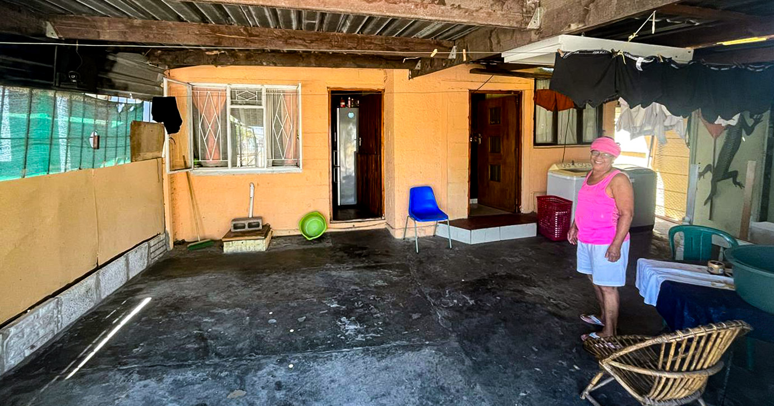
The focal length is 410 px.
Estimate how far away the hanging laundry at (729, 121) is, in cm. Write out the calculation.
Edges: (713, 123), (739, 118)
True span ≈ 23.3 cm
Span in the image = sqrt((739 - 713)^2 + (123 - 118)^2) = 26 px
Depth = focal length * true span / span in the image = 410 * 23.3 / 26 = 367.4 cm
